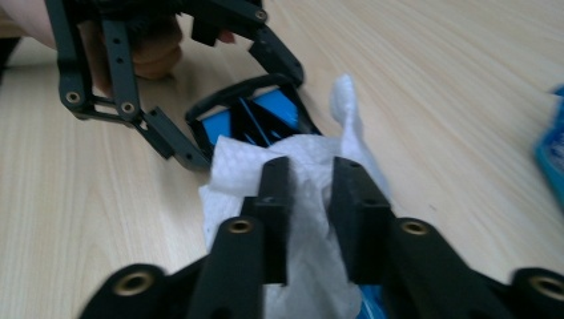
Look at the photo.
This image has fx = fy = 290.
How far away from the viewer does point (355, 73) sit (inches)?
approx. 8.8 in
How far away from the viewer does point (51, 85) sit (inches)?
approx. 9.8 in
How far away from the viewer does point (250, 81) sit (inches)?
approx. 6.9 in
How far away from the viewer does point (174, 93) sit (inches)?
approx. 9.0 in
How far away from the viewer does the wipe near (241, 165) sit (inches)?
approx. 4.0 in
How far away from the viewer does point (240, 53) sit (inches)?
approx. 9.9 in
